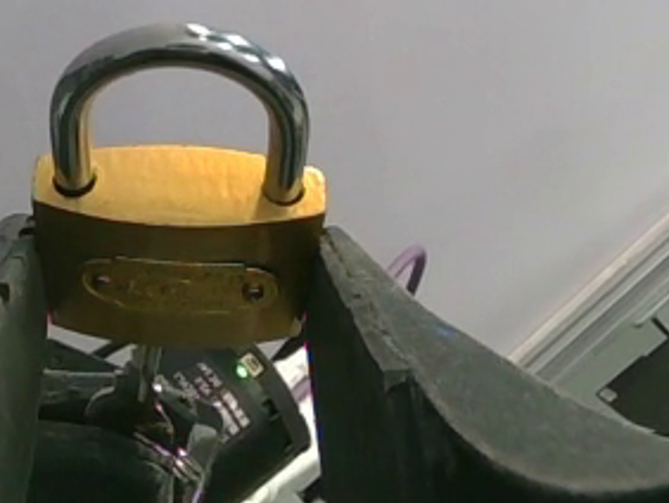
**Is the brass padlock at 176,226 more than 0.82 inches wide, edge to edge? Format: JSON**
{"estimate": true}

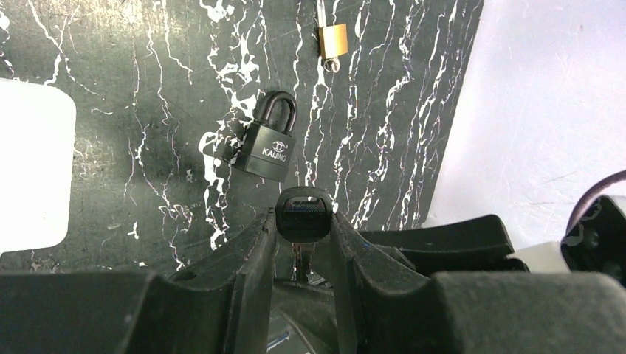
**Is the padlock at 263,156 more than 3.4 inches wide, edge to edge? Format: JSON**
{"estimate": false}

